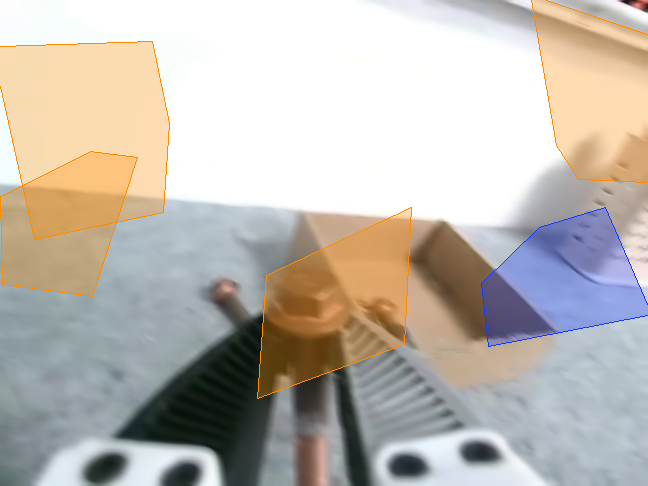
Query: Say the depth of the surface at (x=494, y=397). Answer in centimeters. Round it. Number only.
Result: 34
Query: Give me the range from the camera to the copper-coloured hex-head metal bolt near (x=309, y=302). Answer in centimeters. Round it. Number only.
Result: 11
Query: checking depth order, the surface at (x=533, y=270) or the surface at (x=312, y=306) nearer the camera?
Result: surface at (x=312, y=306)
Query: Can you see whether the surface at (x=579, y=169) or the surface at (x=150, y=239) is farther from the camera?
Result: surface at (x=579, y=169)
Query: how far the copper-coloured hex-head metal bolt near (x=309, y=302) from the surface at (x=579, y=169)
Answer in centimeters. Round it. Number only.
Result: 58
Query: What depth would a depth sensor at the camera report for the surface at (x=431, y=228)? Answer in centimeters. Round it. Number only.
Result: 46
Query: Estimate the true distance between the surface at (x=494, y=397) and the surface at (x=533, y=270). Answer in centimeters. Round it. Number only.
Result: 26
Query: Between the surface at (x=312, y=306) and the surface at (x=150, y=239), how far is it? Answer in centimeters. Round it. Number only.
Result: 33
